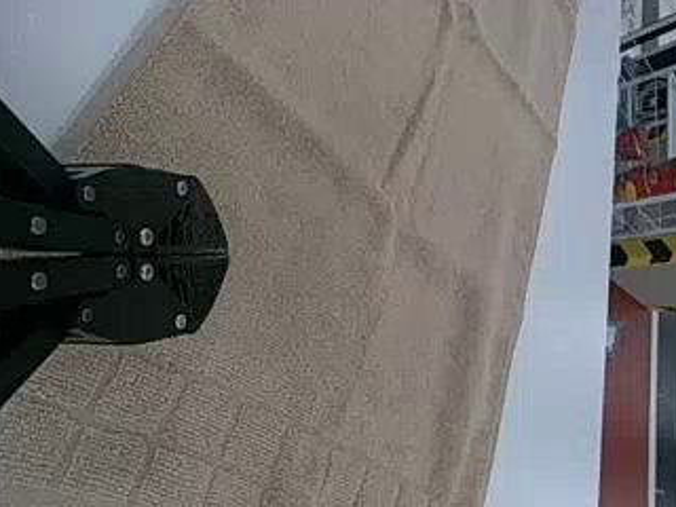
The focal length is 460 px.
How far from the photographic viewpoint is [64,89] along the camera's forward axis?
0.689 ft

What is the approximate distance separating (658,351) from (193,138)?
126.59 inches

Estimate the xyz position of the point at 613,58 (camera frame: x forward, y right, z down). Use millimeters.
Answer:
(582, 372, -264)

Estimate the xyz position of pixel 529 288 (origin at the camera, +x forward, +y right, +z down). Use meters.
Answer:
(0.408, 0.176, 0.032)

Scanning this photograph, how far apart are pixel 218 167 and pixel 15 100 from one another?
0.084 metres

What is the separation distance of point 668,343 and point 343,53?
333.5 centimetres

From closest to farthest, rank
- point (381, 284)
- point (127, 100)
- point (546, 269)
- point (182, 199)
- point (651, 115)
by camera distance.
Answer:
point (182, 199) < point (127, 100) < point (381, 284) < point (546, 269) < point (651, 115)

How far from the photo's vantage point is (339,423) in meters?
0.266

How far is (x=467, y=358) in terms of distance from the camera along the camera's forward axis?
336 millimetres

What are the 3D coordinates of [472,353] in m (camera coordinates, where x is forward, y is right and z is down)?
(0.339, 0.102, 0.076)

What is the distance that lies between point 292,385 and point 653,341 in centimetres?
308.0

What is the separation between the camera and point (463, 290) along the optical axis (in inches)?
13.52

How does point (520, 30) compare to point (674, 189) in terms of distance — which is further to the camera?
point (674, 189)

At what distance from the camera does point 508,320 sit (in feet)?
1.221

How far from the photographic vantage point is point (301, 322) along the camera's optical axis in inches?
10.19

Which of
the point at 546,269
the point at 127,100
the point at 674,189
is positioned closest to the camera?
the point at 127,100

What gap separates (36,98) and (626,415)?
2813 millimetres

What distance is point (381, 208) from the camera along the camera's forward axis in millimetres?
303

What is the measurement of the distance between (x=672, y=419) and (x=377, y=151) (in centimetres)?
331.2

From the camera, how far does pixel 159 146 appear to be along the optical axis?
22.3cm

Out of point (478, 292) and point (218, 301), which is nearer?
point (218, 301)

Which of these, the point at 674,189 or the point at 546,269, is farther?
the point at 674,189

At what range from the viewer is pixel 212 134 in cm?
24.0
